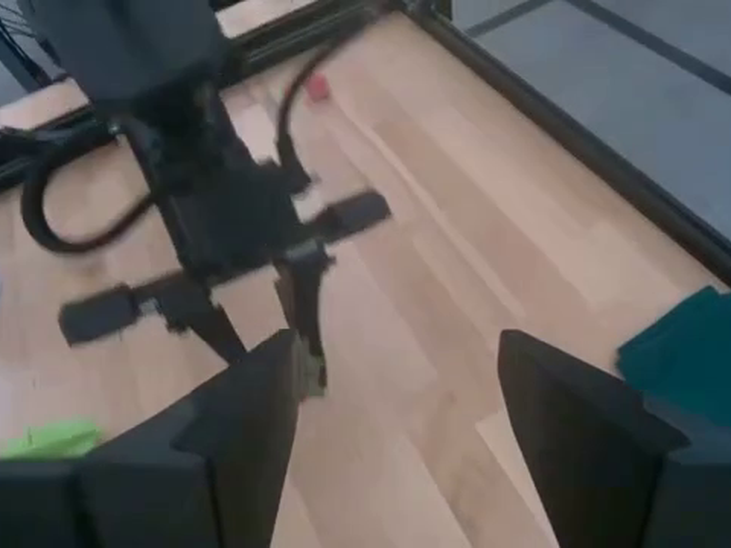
Input: Estimate how far from the lens point (75, 102) is.
A: 133 centimetres
B: 70 centimetres
Output: B
Input: Give me the range from the camera to point (619, 408).
A: 7 centimetres
B: 12 centimetres
C: 4 centimetres
Output: A
Input: Find which of point (530, 89) and point (715, 82) lies farther from the camera.
A: point (530, 89)
B: point (715, 82)
Output: B
Input: Based on this photo, what's the distance between point (715, 82) and point (75, 102)?
A: 663 centimetres
B: 364 centimetres
C: 200 centimetres
Output: C
Input: Is it more than 35 centimetres from the camera to point (460, 92)?
A: Yes
B: No
Output: A
Input: dist point (430, 29) to point (460, 92)?
A: 13 centimetres
B: 4 centimetres
C: 7 centimetres
Output: A
Input: How far does point (262, 122) lie from the point of view of this shot?
A: 114 centimetres
B: 62 centimetres
Output: B
